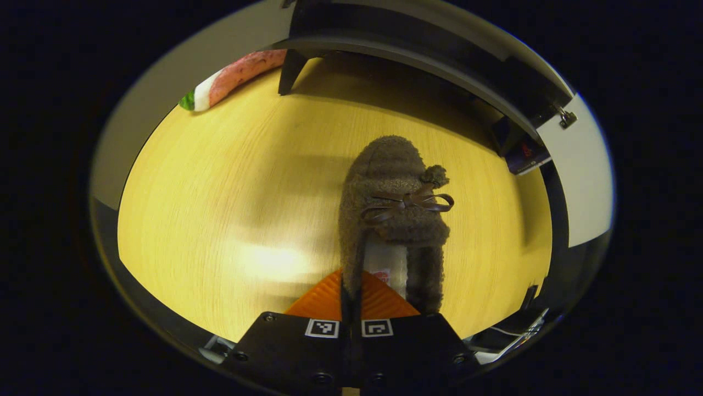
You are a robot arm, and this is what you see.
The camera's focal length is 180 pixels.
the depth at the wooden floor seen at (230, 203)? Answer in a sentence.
The camera depth at the wooden floor seen at (230, 203) is 17.5 cm.

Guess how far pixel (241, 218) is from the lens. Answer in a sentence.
Looking through the camera, pixel (241, 218) is about 17.3 cm away.

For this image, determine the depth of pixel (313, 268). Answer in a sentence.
Relative to the camera, pixel (313, 268) sits at a depth of 17.1 cm.

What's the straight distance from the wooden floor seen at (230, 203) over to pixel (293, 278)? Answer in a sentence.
The distance from the wooden floor seen at (230, 203) to pixel (293, 278) is 12.2 cm.

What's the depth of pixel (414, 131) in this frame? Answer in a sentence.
The camera depth at pixel (414, 131) is 25.9 cm.

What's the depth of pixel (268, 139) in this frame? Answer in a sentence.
In camera coordinates, pixel (268, 139) has a depth of 20.9 cm.

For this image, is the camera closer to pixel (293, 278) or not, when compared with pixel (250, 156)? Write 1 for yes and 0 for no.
1

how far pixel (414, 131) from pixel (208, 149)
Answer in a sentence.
The segment joining pixel (414, 131) and pixel (208, 149) has a length of 32.9 cm.

